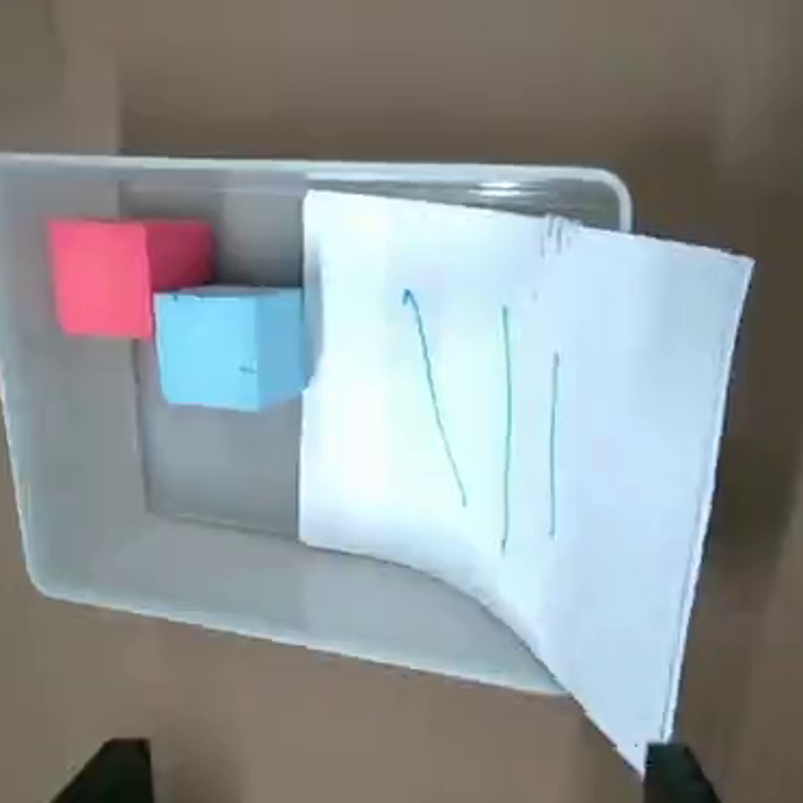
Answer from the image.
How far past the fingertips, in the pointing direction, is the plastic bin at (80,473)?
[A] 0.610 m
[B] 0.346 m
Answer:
B
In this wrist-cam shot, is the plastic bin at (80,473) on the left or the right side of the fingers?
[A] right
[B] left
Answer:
B
